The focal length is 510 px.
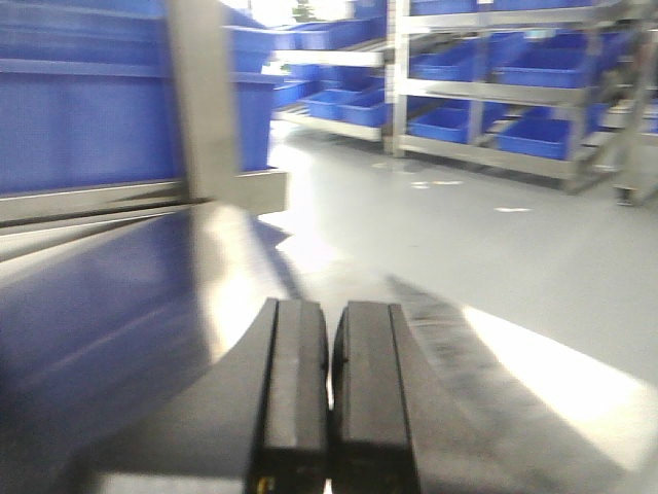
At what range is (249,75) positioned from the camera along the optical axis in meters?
0.659

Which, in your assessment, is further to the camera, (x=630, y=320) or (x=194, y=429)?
(x=630, y=320)

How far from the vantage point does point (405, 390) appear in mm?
85

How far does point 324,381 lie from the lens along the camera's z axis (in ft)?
0.298

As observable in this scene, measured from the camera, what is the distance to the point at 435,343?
14.52 inches

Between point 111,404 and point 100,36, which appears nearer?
point 111,404

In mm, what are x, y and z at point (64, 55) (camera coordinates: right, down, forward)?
(-325, -213, 647)

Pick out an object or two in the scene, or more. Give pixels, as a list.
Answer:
- steel worktop [112,310]

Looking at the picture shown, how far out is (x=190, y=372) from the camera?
1.147ft

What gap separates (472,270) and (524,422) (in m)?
1.400

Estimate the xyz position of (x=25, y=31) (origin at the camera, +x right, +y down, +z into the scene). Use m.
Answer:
(-0.366, -0.237, 0.631)

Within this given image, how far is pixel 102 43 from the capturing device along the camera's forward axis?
0.662 metres

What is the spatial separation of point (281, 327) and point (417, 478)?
0.152 feet

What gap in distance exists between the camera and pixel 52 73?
2.035 feet

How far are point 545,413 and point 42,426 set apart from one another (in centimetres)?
30.0

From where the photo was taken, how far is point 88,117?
2.171 ft
